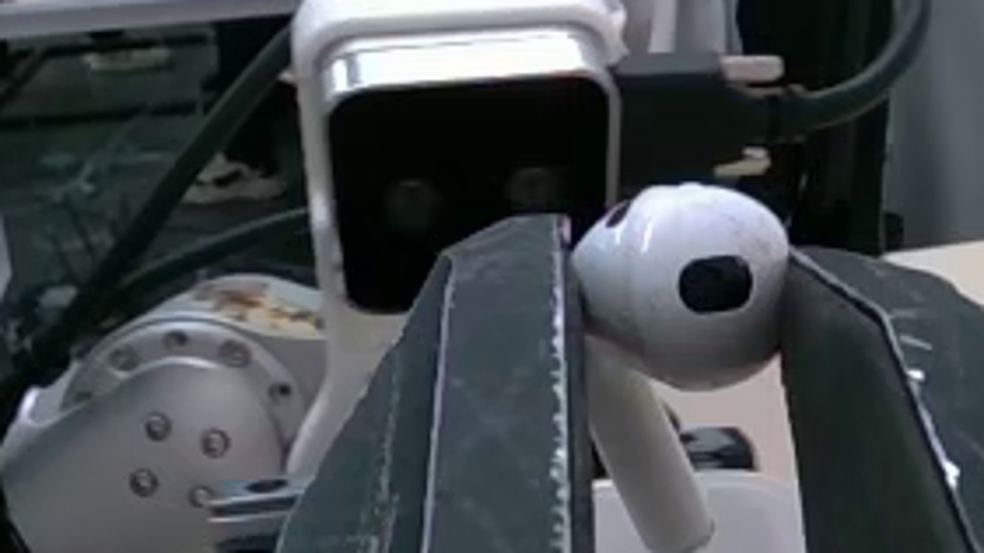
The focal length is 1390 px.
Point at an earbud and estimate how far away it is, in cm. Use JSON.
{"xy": [684, 267], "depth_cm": 9.8}
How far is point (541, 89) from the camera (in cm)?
19.0
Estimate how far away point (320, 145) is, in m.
0.193
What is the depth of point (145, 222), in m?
0.253
